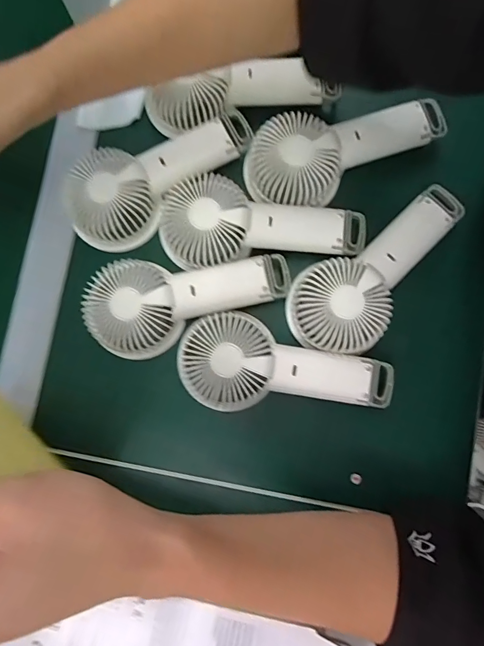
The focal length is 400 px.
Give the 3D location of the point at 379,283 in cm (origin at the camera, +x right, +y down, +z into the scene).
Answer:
(11.6, -3.4, 33.7)

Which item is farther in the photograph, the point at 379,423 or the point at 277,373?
the point at 379,423

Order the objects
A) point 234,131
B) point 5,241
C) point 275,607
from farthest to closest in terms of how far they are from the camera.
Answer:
point 5,241, point 234,131, point 275,607

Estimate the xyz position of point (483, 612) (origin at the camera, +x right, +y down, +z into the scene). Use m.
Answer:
(0.144, 0.173, 0.241)

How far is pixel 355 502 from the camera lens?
0.352m

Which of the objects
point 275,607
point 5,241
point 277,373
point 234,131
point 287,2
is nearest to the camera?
point 275,607

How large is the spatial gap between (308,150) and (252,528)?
298 millimetres

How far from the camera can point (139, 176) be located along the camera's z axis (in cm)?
34.8

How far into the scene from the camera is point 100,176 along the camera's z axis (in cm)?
34.4

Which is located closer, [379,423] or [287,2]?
[287,2]

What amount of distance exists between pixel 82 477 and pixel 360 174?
338mm

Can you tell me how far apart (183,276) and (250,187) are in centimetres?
11.1

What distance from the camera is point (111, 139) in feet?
1.309

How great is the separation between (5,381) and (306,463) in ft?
0.901

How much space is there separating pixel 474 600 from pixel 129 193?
1.265 feet

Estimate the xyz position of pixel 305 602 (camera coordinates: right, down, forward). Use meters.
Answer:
(0.038, 0.164, 0.236)

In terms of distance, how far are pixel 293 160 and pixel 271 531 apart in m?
0.289

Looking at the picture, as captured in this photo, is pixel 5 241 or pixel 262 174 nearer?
pixel 262 174

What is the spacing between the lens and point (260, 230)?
13.74 inches

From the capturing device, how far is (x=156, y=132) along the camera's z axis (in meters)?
0.391

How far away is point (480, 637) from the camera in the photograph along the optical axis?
0.778 feet

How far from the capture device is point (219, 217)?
1.118 ft

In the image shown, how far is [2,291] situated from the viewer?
1.606 feet
